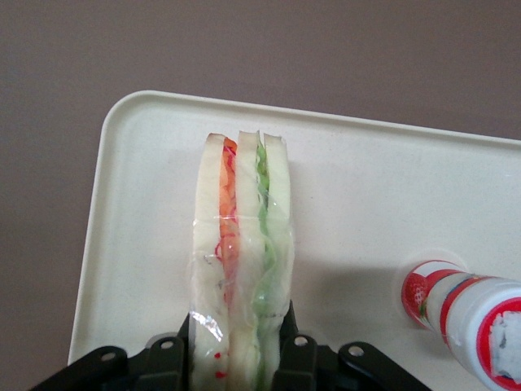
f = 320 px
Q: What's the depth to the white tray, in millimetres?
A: Estimated at 227 millimetres.
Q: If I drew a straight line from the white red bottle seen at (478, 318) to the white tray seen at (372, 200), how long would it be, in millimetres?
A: Approximately 99 millimetres.
